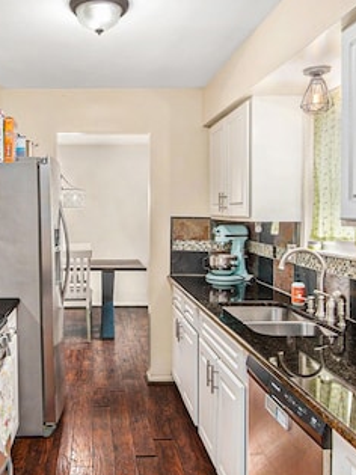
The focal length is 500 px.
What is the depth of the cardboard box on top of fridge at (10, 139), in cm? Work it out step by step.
Edges: (9, 116), (9, 162)
Physical size ≈ 29.1 cm
Apparent size = 162 - 116 = 46 px
Depth = focal length × physical size / apparent size = 500 × 29.1 / 46 = 316.3 cm
